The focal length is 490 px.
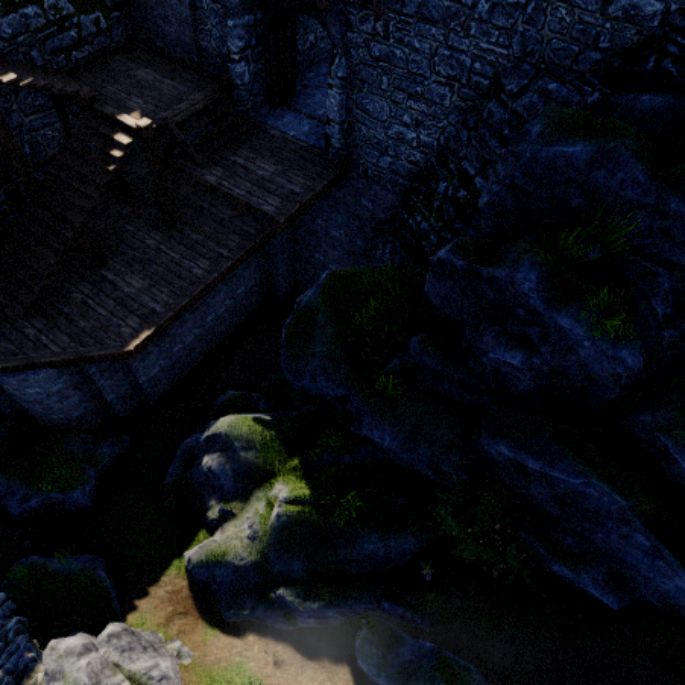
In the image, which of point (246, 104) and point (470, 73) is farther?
point (246, 104)

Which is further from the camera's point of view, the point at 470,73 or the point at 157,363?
the point at 157,363

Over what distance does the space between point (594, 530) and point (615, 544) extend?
36cm

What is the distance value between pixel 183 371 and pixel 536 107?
12339mm

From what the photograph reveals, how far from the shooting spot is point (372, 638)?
10.6 metres

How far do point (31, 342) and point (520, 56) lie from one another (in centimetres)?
1258

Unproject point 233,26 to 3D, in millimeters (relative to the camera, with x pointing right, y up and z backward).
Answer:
(-2791, 7947, -12173)

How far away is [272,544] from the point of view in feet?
36.1

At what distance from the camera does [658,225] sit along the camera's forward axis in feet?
24.4

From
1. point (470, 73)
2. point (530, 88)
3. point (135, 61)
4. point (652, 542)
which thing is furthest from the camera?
point (135, 61)

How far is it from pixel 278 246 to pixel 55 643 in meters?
12.0

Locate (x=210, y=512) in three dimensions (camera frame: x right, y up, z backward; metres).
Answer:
(-3.55, -4.52, -12.68)

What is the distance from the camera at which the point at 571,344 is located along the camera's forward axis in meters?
8.00

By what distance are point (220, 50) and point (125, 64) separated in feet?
9.62

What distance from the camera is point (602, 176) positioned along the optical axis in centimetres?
757

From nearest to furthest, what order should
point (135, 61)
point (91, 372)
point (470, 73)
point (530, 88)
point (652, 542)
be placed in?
point (652, 542) → point (530, 88) → point (470, 73) → point (91, 372) → point (135, 61)

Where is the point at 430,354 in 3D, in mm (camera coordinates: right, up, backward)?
(1778, -251, -10134)

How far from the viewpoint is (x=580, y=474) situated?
8200mm

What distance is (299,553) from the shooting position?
10.9m

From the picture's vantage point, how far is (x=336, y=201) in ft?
47.1

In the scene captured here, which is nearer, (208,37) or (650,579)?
(650,579)

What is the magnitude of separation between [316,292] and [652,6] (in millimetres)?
7891

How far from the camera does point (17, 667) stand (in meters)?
9.61
